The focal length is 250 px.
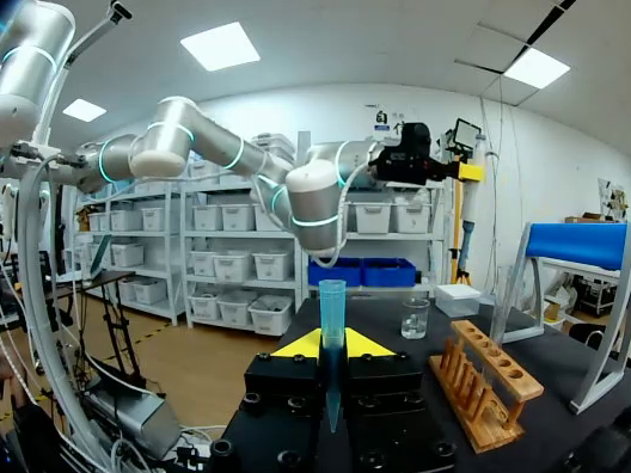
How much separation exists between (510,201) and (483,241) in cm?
62.8

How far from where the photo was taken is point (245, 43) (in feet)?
5.49

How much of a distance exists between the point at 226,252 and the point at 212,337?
2.619ft

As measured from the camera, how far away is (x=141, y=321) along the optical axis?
7.067 ft

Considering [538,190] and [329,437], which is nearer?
[329,437]

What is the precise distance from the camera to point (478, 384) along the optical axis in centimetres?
22.3

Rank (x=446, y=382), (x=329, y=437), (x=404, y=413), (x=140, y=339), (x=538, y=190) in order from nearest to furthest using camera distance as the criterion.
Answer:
(x=404, y=413) → (x=329, y=437) → (x=446, y=382) → (x=140, y=339) → (x=538, y=190)

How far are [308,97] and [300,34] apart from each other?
89.3cm

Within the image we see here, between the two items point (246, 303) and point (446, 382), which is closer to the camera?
point (446, 382)

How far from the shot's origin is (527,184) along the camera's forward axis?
2.17 m

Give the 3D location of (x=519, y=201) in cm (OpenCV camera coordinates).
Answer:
(234.0, -42.4, 219.6)

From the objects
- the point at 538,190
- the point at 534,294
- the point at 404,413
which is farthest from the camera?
the point at 538,190

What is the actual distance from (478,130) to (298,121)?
5.934 ft

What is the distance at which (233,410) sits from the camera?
1.12 meters

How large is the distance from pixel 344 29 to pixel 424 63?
899mm

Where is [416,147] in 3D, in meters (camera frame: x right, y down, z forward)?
(0.169, -0.153, 0.386)

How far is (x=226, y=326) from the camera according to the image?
2.30 meters

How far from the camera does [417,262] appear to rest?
7.813 feet

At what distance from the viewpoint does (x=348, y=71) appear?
220.9 cm

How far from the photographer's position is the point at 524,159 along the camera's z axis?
2.17m

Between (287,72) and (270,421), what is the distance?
2.85 m

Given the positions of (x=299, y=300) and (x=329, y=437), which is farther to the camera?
(x=299, y=300)

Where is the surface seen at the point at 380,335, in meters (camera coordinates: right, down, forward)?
(0.150, 0.231, 0.544)
